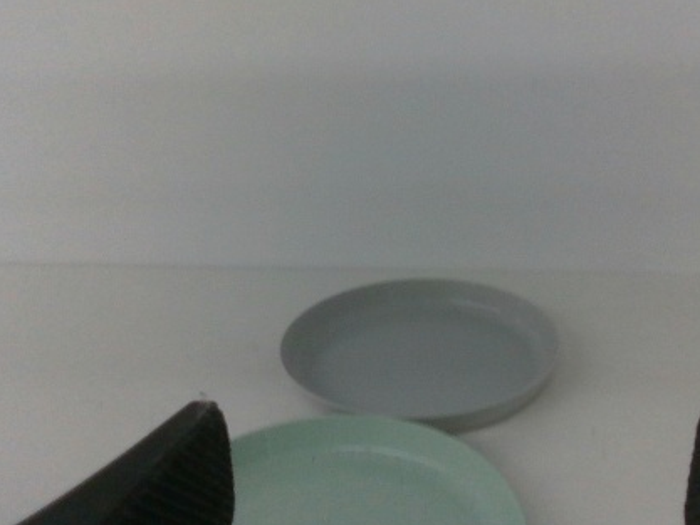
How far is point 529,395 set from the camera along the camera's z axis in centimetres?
46.5

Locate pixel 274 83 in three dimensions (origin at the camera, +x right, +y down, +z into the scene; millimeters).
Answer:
(-60, -144, 618)

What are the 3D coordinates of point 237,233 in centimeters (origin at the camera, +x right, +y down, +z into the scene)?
(-9.9, -2.5, 68.3)

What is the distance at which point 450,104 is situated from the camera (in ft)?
1.988

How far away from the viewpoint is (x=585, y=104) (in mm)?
590

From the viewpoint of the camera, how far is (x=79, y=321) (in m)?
0.584

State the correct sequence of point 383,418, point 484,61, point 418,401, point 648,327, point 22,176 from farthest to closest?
point 22,176 → point 484,61 → point 648,327 → point 418,401 → point 383,418

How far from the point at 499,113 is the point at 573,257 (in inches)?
5.66

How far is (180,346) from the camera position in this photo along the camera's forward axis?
0.547 m

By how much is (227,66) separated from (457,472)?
1.234 feet

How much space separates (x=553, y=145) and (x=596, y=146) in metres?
0.035

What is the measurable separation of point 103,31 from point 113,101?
0.057m

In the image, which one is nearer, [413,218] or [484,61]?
[484,61]

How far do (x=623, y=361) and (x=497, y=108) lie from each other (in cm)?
22.4

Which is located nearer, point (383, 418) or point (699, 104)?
point (383, 418)

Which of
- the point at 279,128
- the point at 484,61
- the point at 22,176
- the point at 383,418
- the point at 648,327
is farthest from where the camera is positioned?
the point at 22,176

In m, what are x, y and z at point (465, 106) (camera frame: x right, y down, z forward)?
(0.093, -0.126, 0.605)

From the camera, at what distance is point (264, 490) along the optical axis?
402mm

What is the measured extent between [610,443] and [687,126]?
289 mm

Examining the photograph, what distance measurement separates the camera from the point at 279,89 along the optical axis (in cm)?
61.9

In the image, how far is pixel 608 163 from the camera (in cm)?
60.7

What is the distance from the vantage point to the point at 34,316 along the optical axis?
1.951 feet
